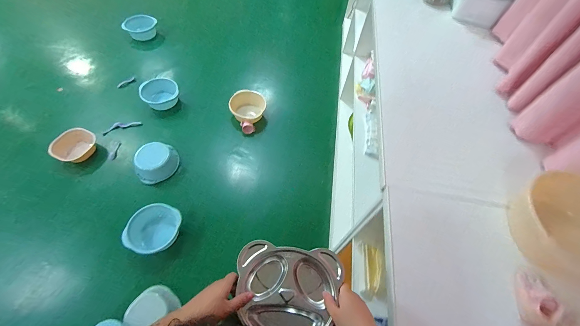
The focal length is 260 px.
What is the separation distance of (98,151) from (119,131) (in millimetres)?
228

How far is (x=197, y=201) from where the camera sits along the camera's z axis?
1827 millimetres

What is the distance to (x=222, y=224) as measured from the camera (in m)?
1.791

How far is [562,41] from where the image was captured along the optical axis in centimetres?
76.7

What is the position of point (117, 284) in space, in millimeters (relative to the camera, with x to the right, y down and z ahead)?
(-1027, 725, 1543)

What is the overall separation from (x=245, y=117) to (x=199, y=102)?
19.30 inches

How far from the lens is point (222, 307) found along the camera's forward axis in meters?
0.473

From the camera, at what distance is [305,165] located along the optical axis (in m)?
2.044

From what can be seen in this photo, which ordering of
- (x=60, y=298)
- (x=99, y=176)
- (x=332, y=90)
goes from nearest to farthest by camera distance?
(x=60, y=298) → (x=99, y=176) → (x=332, y=90)

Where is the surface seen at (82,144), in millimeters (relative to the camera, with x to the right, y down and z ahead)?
(-1501, -137, 1875)

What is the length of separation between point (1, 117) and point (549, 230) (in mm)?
2983

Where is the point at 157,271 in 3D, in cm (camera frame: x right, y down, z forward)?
(-82.8, 68.2, 162.5)

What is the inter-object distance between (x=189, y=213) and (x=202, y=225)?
0.123 metres

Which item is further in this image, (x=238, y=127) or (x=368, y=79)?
(x=238, y=127)

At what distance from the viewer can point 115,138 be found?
6.589ft

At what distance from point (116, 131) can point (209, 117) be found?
713 millimetres

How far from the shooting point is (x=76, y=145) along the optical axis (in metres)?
1.857

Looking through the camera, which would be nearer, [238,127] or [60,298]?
[60,298]

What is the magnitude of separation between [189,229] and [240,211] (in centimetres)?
35.4

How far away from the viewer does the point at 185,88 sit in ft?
7.539

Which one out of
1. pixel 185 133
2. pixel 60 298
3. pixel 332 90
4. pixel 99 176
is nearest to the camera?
pixel 60 298

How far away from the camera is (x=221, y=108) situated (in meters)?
2.224

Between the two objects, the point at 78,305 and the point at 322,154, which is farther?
the point at 322,154
